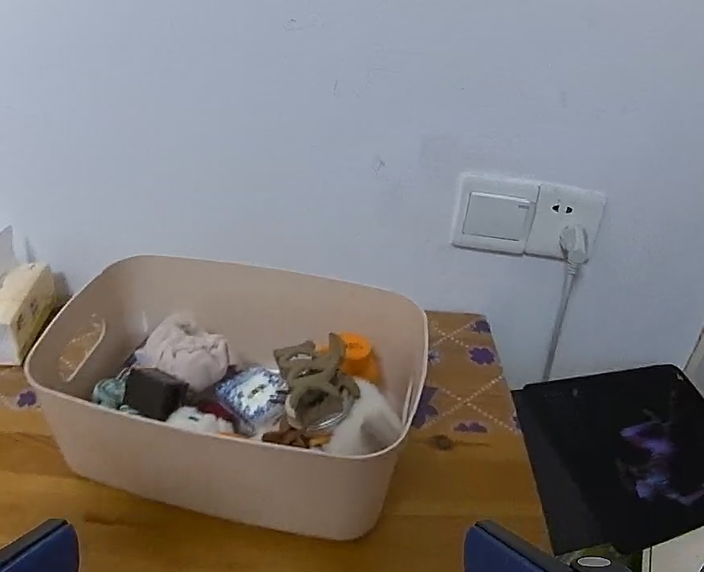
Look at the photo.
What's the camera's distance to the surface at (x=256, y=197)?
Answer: 61.6 centimetres.
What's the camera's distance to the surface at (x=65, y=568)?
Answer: 9.7 centimetres.
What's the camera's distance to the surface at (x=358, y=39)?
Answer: 54.6 centimetres.
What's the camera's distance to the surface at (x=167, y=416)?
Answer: 43.5 centimetres.
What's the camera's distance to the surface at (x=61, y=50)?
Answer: 51.2 centimetres.
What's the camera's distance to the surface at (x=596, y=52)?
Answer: 55.4 centimetres.
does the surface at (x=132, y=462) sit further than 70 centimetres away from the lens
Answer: No.
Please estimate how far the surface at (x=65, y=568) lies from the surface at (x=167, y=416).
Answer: 35.1 centimetres.
